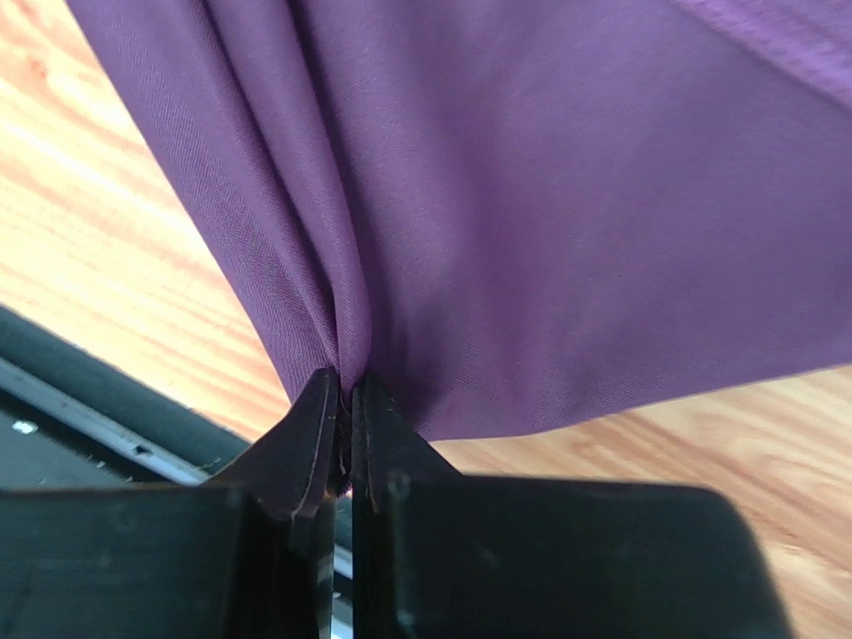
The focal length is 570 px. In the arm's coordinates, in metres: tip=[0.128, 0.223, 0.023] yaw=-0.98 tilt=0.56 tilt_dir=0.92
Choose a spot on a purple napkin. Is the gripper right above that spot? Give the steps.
Purple napkin: pixel (553, 205)
Where the gripper would land: (350, 364)
Offset right in the image ≈ 0.049 m
Offset up in the image ≈ 0.046 m
Image right, in the arm's axes = (cos(yaw), sin(yaw)) = (cos(-0.98), sin(-0.98)) = (0.557, -0.830)
Image up, in the arm's axes = (-sin(yaw), cos(yaw)) = (0.830, 0.557)
Move = offset right · image right + offset up · image up = 0.049 · (0.557, -0.830) + 0.046 · (0.830, 0.557) = (0.065, -0.015) m
New position = tip + move = (0.128, 0.223) + (0.065, -0.015) = (0.193, 0.208) m
Distance to move = √(0.065² + (-0.015)²) = 0.067 m
Lined up (within 0.02 m)? 0.067 ≥ 0.02, so no
